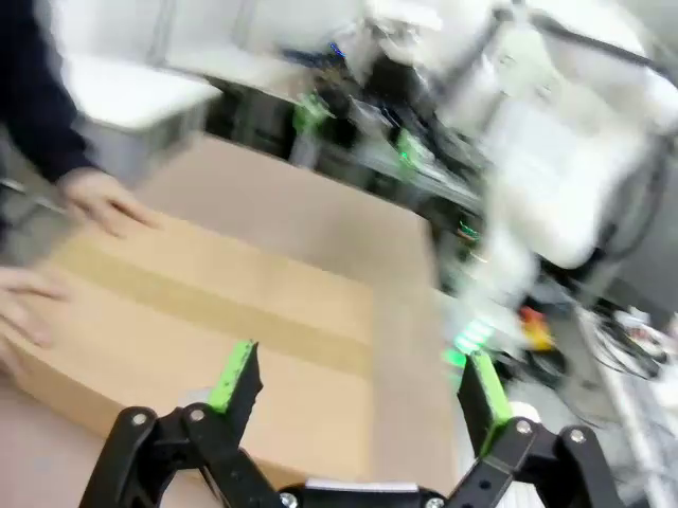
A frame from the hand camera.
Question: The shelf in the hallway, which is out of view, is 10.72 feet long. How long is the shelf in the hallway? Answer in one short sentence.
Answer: The shelf in the hallway is 10.72 feet long.

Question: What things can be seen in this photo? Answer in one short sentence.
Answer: A cardboard box on a table, a person's hands, a black and green gripper, a white robot arm and some cables are in view.

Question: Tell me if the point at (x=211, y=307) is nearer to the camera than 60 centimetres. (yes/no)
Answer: yes

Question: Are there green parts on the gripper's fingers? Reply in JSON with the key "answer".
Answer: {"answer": "yes"}

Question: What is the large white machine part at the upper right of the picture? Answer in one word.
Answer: Robot

